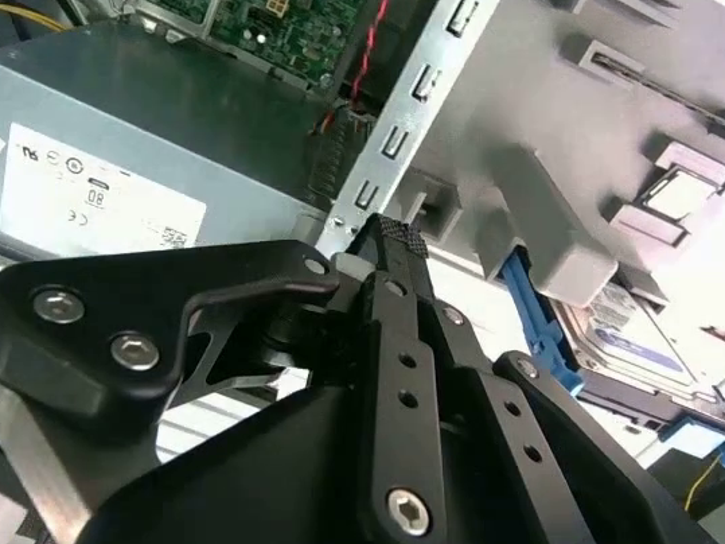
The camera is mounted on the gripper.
* **d(the disk at (x=639, y=342), the spot at pixel (x=61, y=354)):** 12.1 inches.
* **farthest of the spot at pixel (x=266, y=282) and the disk at (x=639, y=342):** The disk at (x=639, y=342).
* **the spot at pixel (x=299, y=442) distance to camera:** 3.0 inches.
* **lens-to-spot at pixel (x=61, y=354) distance:** 2.6 inches.
* **depth of the spot at pixel (x=622, y=94):** 13.1 inches.
* **Euclidean the spot at pixel (x=266, y=282)–the spot at pixel (x=622, y=94):** 12.4 inches.
* **the spot at pixel (x=296, y=276) distance from lens:** 4.2 inches.
